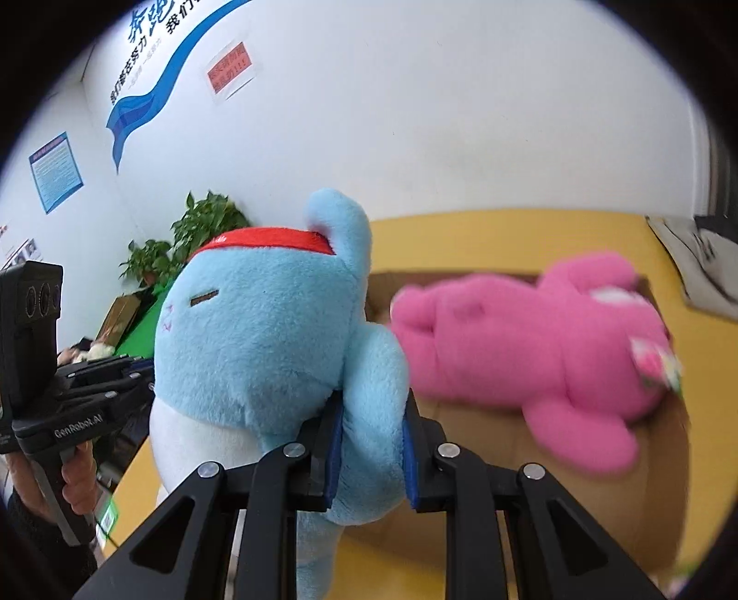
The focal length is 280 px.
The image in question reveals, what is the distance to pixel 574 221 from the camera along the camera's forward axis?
0.543 metres

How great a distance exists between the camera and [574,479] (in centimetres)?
19.2

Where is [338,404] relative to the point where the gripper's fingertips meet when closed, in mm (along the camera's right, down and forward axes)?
(-13, -2, -20)

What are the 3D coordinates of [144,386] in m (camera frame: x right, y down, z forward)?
(-0.168, 0.051, 0.159)

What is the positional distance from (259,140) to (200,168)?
1.353 ft

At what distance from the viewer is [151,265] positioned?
1.516 metres

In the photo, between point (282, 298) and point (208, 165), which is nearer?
point (282, 298)

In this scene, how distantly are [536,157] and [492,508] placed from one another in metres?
0.789

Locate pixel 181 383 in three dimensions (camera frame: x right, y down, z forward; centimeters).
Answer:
(-7.7, 2.7, 9.6)

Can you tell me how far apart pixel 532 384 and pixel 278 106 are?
0.993 m

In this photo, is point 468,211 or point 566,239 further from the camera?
point 468,211

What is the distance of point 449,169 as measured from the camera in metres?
0.685

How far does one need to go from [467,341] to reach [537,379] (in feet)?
0.250

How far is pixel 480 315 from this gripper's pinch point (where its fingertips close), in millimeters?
167

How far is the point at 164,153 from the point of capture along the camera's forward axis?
3.259 ft

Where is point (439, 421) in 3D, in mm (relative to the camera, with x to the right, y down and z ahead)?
(80, 118, 303)

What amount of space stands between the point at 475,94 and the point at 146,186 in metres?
1.826

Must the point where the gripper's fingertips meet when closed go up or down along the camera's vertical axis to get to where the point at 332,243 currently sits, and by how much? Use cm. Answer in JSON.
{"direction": "up", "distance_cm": 7.2}

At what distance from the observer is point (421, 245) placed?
66.1 cm

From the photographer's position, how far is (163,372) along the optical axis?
0.098 metres

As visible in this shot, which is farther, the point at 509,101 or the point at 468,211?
the point at 468,211

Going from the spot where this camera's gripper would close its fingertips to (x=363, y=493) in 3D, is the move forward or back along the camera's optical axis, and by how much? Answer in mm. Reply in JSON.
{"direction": "back", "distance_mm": 32}

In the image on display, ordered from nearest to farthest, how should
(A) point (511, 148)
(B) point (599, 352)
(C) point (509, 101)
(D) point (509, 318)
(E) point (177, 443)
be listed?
(E) point (177, 443) < (B) point (599, 352) < (D) point (509, 318) < (C) point (509, 101) < (A) point (511, 148)

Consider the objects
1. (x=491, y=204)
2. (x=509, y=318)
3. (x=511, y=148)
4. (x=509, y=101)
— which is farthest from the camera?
(x=491, y=204)

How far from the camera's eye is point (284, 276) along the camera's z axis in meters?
0.114

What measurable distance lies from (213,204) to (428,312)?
1096mm

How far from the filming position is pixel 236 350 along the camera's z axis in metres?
0.099
